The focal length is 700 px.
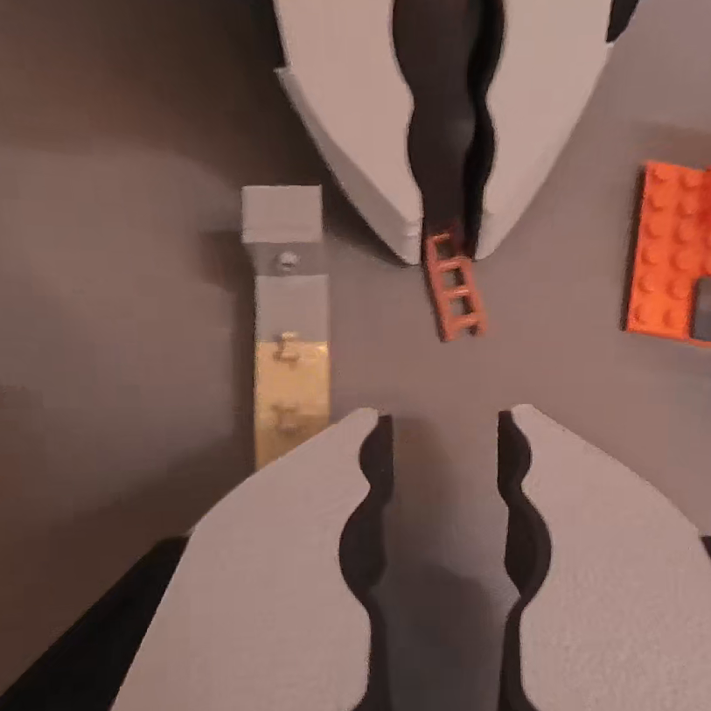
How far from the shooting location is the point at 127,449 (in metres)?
0.18

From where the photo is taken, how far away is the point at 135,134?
204 millimetres

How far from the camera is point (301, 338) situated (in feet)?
0.54

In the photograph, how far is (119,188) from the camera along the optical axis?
0.20 meters

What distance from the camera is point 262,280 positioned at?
0.17 metres

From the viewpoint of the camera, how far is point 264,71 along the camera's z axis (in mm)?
209

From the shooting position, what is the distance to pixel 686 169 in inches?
7.48
